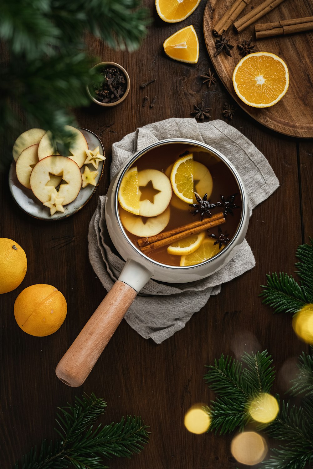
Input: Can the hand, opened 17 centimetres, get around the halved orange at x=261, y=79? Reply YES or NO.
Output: YES.
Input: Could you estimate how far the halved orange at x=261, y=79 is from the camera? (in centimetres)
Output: About 72.7 centimetres.
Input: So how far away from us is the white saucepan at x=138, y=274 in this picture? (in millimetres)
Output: About 621 millimetres.
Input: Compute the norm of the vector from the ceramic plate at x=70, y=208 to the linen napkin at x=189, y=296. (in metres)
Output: About 0.200 metres.
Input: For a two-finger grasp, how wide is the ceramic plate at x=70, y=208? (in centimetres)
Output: About 12.9 centimetres.
